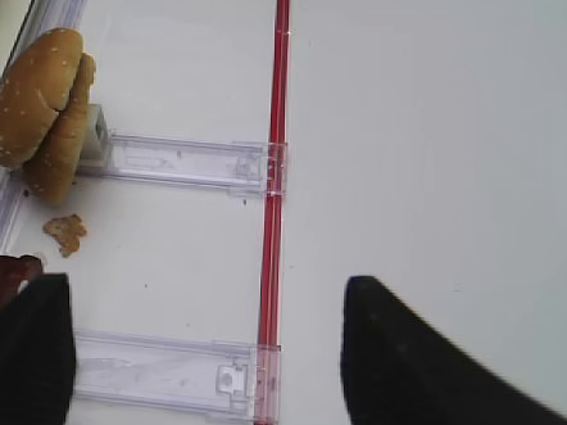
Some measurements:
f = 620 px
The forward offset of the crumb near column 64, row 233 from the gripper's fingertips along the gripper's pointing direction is 9.1in.
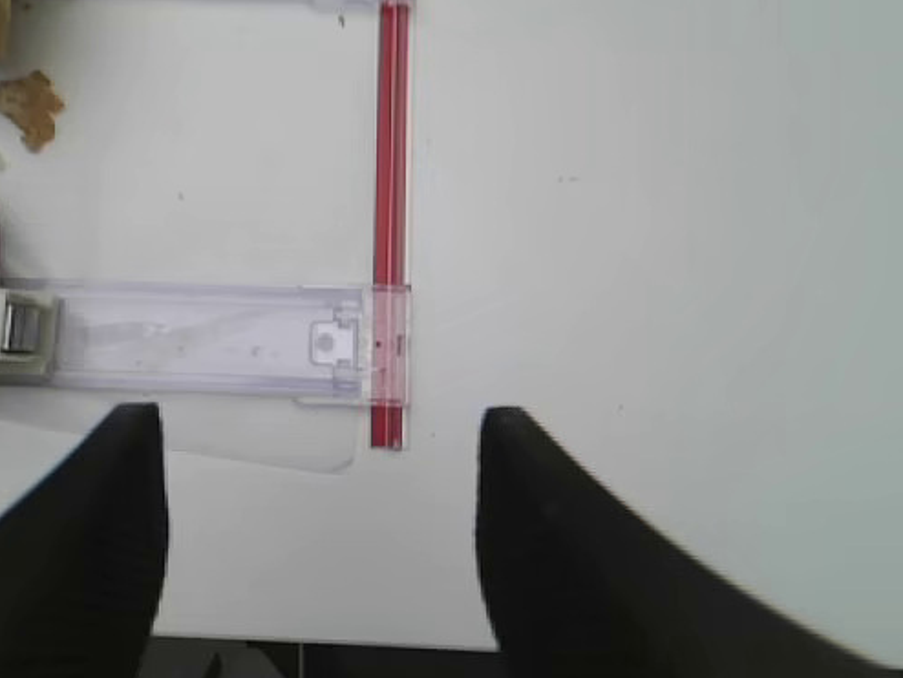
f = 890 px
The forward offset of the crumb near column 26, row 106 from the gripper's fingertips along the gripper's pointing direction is 7.7in.
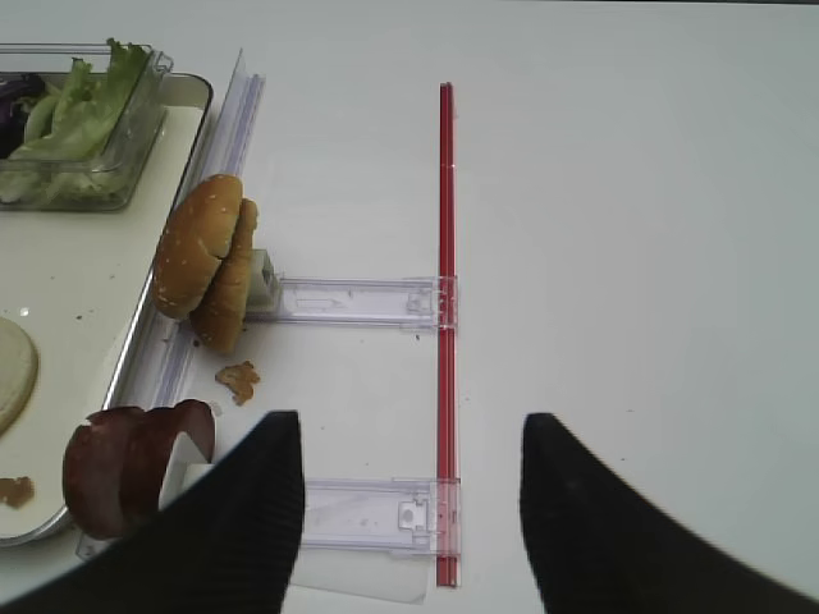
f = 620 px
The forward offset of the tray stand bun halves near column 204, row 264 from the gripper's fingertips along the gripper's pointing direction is 7.9in.
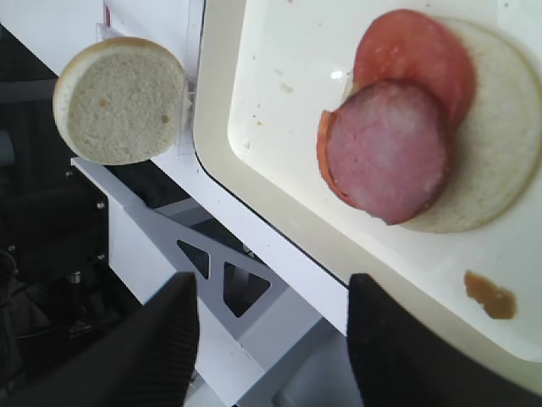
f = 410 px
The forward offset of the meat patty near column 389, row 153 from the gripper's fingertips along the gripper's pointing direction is 2.4in.
